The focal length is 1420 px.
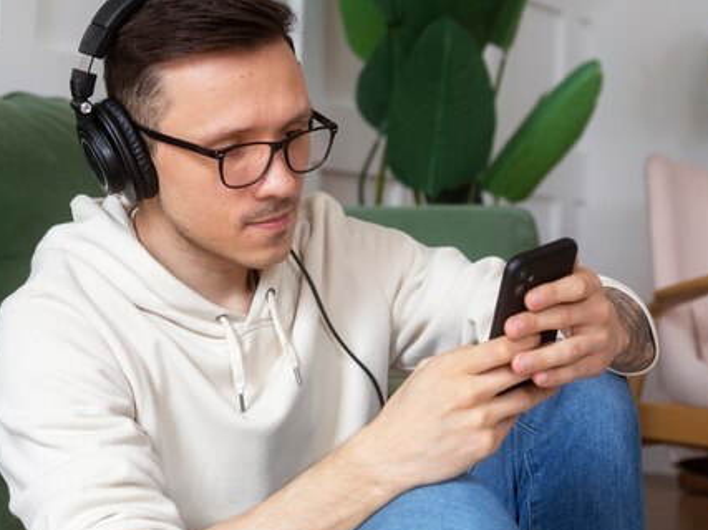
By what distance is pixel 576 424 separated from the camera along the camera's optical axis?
1.25 m

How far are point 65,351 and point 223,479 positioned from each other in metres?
0.18

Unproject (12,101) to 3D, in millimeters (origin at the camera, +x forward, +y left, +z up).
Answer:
(1975, 473, 226)

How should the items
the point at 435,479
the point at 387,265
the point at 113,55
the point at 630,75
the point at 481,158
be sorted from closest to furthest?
the point at 435,479 → the point at 113,55 → the point at 387,265 → the point at 481,158 → the point at 630,75

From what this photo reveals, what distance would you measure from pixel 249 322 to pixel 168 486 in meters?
0.17

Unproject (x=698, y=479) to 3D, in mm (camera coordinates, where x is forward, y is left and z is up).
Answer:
(3961, -967, -602)

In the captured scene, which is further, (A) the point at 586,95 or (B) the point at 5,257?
(A) the point at 586,95

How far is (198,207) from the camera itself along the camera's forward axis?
3.77 ft

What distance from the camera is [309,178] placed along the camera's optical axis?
308 centimetres

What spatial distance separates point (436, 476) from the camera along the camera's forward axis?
988mm

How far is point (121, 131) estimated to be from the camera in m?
1.14

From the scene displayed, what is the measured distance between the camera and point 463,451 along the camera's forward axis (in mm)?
990

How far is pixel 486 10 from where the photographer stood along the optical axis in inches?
111

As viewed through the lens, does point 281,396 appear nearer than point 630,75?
Yes

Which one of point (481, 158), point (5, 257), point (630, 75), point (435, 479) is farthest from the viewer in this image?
point (630, 75)

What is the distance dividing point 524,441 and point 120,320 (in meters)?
0.39

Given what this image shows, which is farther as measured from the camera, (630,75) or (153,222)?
(630,75)

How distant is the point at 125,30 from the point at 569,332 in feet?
1.43

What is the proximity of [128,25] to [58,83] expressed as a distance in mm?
1288

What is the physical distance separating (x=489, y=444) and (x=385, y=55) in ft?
6.11

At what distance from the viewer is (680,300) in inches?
110

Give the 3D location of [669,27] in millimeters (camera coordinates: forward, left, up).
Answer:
(4242, -944, 713)

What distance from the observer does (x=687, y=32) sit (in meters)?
4.21
